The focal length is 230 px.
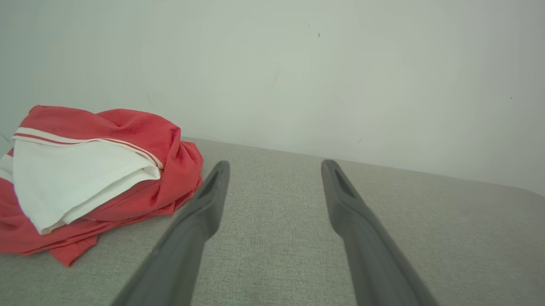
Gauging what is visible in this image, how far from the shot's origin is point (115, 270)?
20.4cm

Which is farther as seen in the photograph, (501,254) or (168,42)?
(168,42)

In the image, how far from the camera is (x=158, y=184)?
9.55 inches

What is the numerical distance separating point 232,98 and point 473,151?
2.379ft

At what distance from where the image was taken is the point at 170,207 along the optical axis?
0.865ft

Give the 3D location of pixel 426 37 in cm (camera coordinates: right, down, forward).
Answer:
(37.6, -28.3, 54.4)

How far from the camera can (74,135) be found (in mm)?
262

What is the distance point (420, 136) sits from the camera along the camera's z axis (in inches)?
25.19

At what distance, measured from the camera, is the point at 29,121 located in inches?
9.65

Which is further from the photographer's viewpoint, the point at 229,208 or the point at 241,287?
the point at 229,208

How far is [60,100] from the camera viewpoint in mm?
601

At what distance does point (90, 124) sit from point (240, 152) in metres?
0.24

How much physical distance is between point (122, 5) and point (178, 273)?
0.67 m

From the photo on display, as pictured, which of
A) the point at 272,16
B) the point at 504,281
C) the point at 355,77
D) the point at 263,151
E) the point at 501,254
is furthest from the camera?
the point at 355,77

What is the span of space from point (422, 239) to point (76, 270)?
0.39m

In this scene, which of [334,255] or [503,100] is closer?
[334,255]

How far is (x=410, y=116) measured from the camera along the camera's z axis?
0.62m

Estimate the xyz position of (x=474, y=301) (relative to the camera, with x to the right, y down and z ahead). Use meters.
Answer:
(0.216, 0.158, 0.221)

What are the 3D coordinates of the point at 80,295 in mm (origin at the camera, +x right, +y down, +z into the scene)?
(-165, 123, 182)

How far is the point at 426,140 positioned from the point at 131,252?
29.04 inches

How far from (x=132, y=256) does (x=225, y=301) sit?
10.3 cm

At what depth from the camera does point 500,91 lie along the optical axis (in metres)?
0.59

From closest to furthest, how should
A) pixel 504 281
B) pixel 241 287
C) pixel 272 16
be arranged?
pixel 241 287
pixel 504 281
pixel 272 16
